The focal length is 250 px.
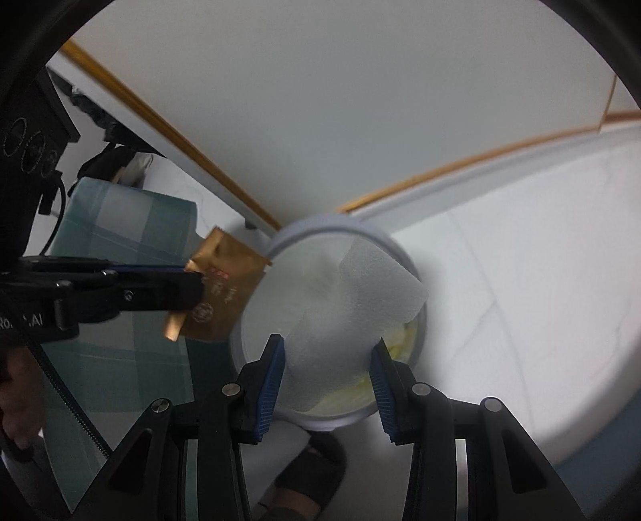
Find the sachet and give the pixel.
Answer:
(224,297)

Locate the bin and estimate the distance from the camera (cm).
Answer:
(419, 340), 19.5 cm

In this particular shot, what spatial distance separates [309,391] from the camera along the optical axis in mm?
129

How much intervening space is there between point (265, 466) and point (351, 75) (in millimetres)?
500

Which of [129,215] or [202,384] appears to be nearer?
[129,215]

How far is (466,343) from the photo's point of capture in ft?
1.16

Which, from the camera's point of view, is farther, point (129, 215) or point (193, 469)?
point (129, 215)

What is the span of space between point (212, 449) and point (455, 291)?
418 millimetres

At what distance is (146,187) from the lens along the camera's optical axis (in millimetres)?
1089

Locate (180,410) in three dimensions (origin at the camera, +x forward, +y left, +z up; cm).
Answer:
(6.5, 5.1, -4.6)

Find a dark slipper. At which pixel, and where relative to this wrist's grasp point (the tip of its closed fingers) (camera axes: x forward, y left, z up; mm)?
(309, 473), offset (200, 33, -306)

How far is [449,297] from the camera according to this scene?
15.13 inches

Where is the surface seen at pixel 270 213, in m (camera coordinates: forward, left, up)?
(0.310, 0.074, 0.084)

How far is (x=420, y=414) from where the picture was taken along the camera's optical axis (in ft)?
0.21

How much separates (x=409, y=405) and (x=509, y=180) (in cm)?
48.0

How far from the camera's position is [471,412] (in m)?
0.06

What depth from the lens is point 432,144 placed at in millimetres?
257

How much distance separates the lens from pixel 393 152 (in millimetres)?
262

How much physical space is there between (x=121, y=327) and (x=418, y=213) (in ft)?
1.52
